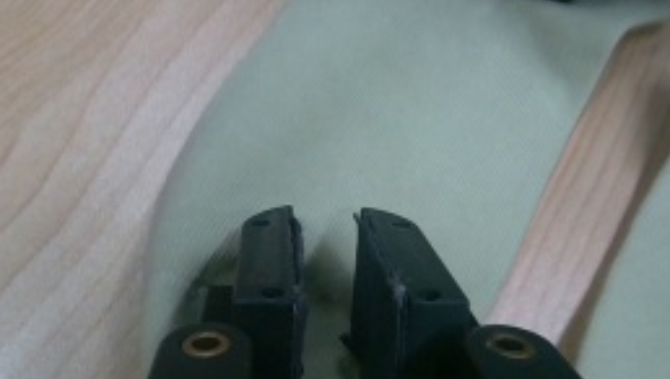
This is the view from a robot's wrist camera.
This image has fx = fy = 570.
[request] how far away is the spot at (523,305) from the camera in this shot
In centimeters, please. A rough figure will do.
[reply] about 12 centimeters
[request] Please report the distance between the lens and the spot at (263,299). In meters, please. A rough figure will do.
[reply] about 0.07 meters
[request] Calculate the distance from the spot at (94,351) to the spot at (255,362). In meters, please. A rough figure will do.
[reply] about 0.04 meters
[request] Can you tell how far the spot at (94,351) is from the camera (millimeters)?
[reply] about 98 millimeters
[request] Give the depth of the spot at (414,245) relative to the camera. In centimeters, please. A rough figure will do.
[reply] about 9 centimeters
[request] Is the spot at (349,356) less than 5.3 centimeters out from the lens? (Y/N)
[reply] N
